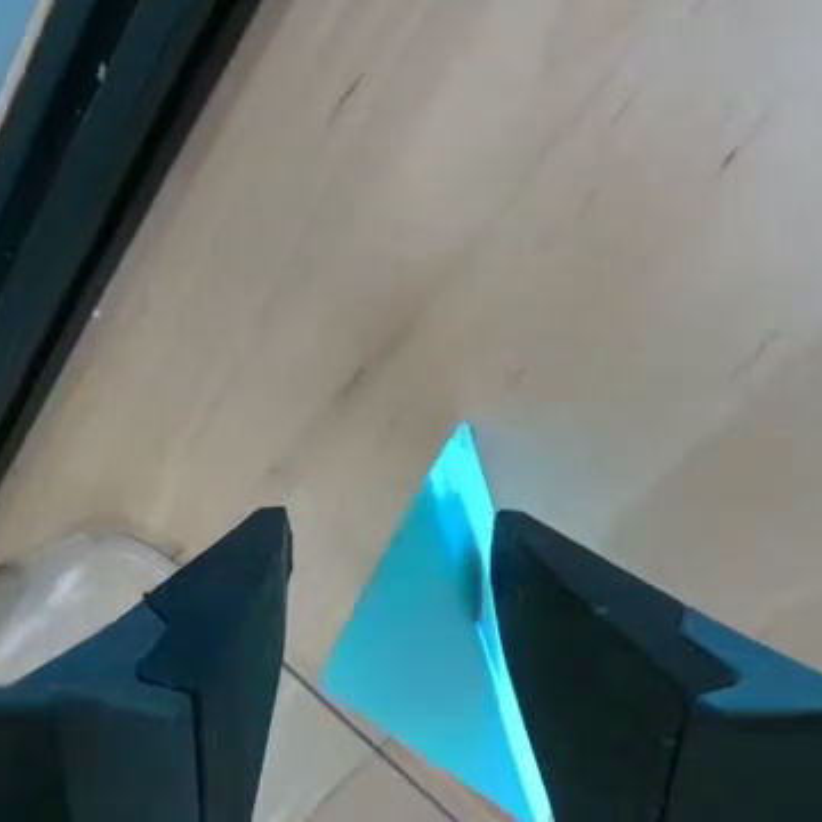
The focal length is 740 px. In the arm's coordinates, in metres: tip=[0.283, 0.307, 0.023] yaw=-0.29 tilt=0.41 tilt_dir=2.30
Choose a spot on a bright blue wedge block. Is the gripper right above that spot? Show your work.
Bright blue wedge block: pixel (432, 606)
Where the gripper would land: (422, 513)
Offset right in the picture ≈ 0.002 m
Offset up in the picture ≈ -0.017 m
Picture right, in the arm's axes = (cos(yaw), sin(yaw)) = (cos(-0.29), sin(-0.29)) = (0.958, -0.286)
Picture up, in the arm's axes = (-sin(yaw), cos(yaw)) = (0.286, 0.958)
Move = offset right * picture right + offset up * picture up = 0.002 * (0.958, -0.286) + (-0.017) * (0.286, 0.958) = (-0.003, -0.017) m
Goal = tip + move = (0.283, 0.307) + (-0.003, -0.017) = (0.280, 0.290) m
Length of the move = sqrt((-0.003)^2 + (-0.017)^2) = 0.017 m
Lined up (within 0.02 m)? 0.017 < 0.02, so yes
